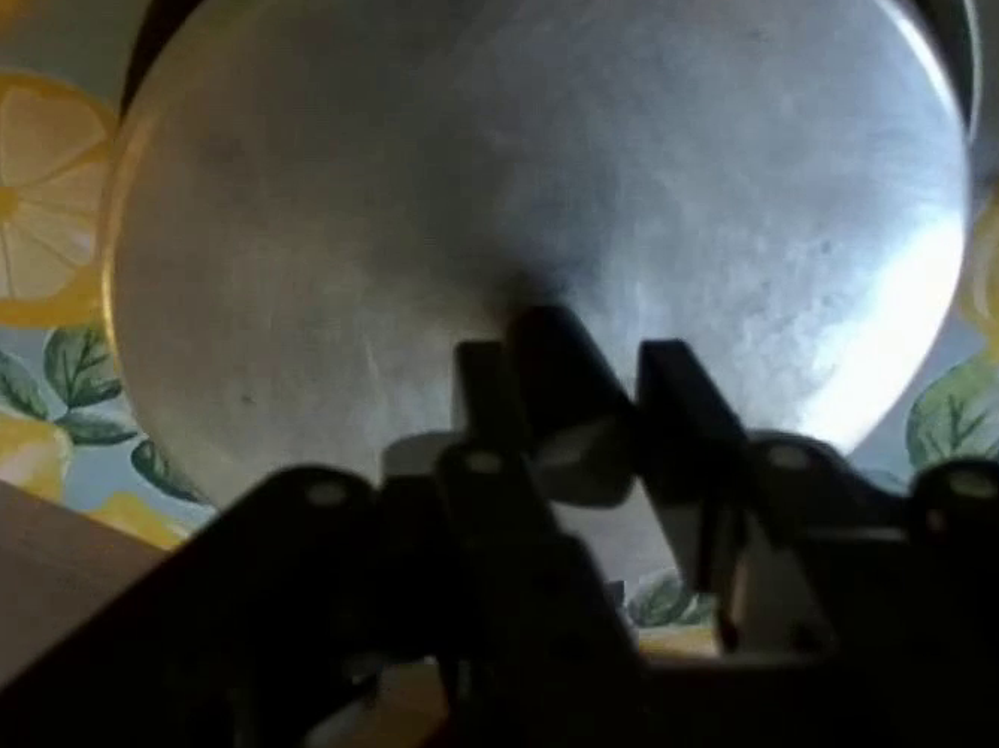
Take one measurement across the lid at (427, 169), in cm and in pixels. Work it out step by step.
Actual size ≈ 13.3 cm
Opposite edges: (108, 198), (962, 123)
Size in pixels = sqrt((962 - 108)^2 + (198 - 123)^2) = 857 px
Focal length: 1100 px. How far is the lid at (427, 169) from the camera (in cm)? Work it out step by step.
Depth = focal length * actual size / size in pixels = 1100 * 13.3 / 857 = 17.1 cm
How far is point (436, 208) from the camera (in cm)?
17.0
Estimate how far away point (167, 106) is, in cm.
16.1
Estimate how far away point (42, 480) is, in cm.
34.8
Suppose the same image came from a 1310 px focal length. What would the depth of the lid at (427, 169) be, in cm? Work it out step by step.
Depth = focal length * actual size / size in pixels = 1310 * 13.3 / 857 = 20.3 cm
